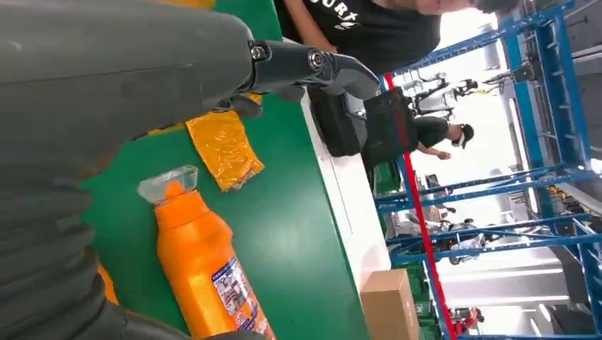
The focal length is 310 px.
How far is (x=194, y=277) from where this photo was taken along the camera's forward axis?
30.7 cm
